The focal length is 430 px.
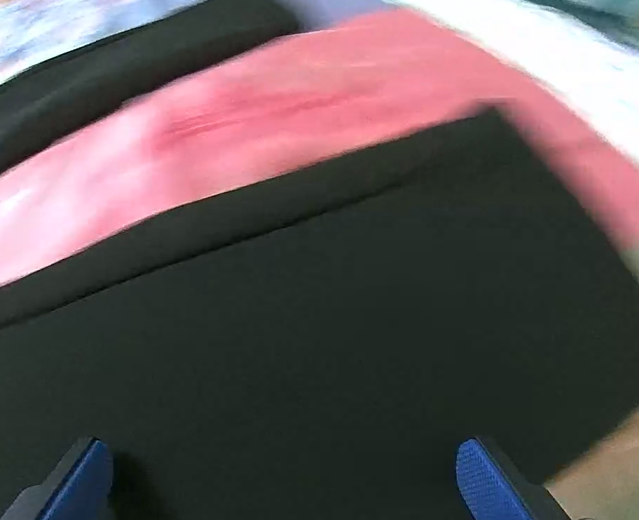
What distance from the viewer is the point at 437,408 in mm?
111

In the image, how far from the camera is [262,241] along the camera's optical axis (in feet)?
0.48

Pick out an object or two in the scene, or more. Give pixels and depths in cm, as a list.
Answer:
- patterned bedspread (276, 116): 20.5 cm

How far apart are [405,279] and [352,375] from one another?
0.04 metres

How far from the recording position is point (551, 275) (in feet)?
0.44

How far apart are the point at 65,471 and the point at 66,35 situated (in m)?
0.46

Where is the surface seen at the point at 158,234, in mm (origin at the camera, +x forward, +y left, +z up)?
(147, 57, 10)

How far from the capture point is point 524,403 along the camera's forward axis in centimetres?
10.9

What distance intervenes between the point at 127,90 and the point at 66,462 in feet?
0.73

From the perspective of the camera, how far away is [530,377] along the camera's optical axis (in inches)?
4.47

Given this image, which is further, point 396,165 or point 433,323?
point 396,165

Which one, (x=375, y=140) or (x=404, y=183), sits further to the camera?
(x=375, y=140)

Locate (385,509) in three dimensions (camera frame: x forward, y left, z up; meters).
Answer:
(0.096, -0.018, -0.063)

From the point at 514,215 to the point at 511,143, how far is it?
0.04 m

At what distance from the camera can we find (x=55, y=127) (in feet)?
0.71

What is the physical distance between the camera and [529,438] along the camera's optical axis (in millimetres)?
104

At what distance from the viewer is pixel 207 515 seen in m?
0.10

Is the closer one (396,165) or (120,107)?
(396,165)
